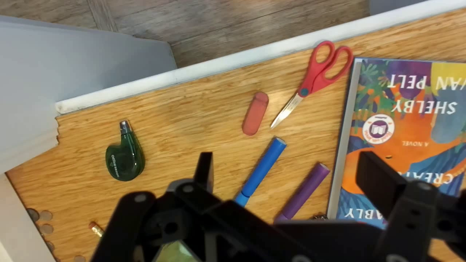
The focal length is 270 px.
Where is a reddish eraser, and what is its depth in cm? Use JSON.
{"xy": [259, 103], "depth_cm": 35.1}
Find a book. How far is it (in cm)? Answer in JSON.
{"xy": [403, 123], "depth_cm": 32.8}
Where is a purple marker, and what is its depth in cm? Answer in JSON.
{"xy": [319, 172], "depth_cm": 36.1}
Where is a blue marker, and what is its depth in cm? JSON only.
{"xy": [279, 145], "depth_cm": 35.7}
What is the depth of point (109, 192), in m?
0.399
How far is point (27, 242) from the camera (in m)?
0.405
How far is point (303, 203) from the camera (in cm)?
37.7
